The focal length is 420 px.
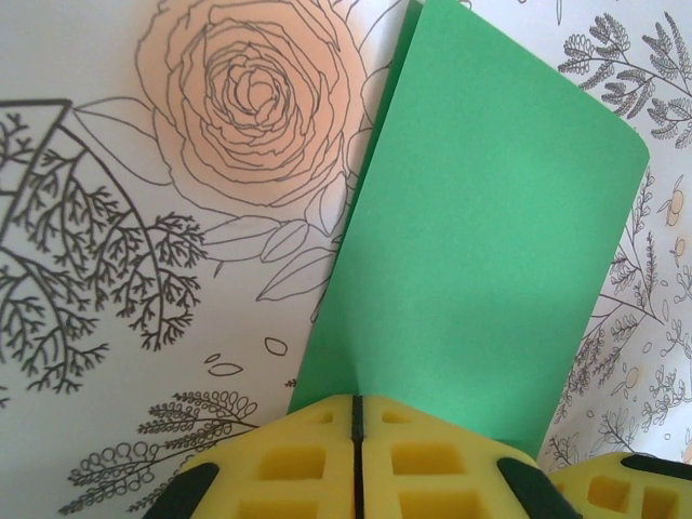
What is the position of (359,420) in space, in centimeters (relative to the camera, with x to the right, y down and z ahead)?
(0.2, 2.9, 7.6)

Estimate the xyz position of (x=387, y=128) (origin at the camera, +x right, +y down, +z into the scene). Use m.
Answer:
(0.008, -0.027, 0.086)

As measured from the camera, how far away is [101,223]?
0.064 metres

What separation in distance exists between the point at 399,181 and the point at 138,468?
0.241 ft

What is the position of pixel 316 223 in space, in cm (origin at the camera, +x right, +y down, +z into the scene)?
(-0.7, -0.7, 8.2)

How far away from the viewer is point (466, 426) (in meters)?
0.117

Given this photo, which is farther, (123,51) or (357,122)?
(357,122)

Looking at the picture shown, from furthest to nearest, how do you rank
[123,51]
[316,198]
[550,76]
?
1. [550,76]
2. [316,198]
3. [123,51]

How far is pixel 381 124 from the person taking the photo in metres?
0.086

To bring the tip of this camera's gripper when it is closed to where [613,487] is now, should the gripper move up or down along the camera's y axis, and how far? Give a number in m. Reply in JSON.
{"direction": "down", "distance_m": 0.033}

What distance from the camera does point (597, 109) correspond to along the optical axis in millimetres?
120

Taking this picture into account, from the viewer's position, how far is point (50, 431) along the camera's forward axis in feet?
0.214

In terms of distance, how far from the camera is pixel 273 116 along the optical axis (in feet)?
0.244

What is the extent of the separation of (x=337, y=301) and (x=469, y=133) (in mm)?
49

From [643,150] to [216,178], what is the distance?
5.46 inches

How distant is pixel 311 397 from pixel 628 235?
123 millimetres

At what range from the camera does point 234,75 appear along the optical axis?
70 mm

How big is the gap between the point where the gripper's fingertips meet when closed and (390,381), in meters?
0.011

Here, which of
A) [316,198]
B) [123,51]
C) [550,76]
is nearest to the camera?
[123,51]

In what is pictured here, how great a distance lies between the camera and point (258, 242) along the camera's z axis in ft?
0.253

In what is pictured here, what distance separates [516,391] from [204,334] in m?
0.094

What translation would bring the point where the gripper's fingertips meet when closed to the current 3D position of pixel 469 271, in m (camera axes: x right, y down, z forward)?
(0.028, -0.031, 0.011)

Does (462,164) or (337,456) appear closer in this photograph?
(337,456)

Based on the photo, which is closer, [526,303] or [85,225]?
[85,225]

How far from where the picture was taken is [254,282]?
0.078 metres

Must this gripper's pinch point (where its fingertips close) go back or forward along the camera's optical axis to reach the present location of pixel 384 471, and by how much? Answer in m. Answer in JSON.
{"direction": "back", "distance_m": 0.033}
